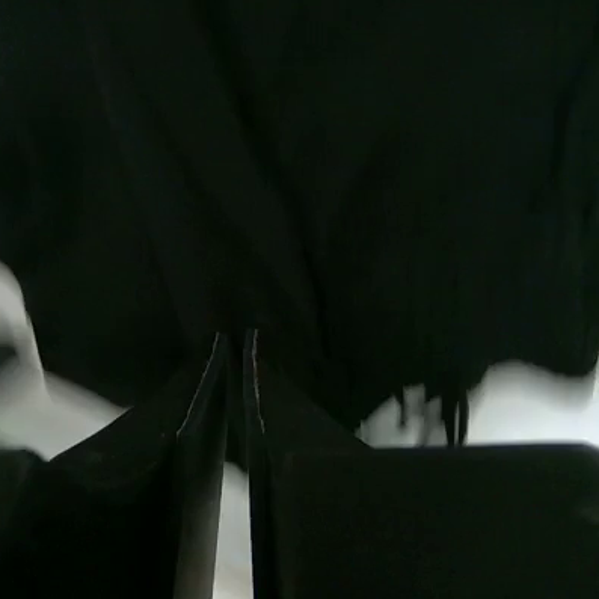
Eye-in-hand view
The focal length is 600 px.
**Does the direction the gripper faces take it within 0.051 m of the black cloth at column 356, row 130? True or false?**
False

**Question for the scene: gripper goes 0.12 m ahead in its facing direction — is the black cloth at column 356, row 130 still beyond it? True or false?**
True

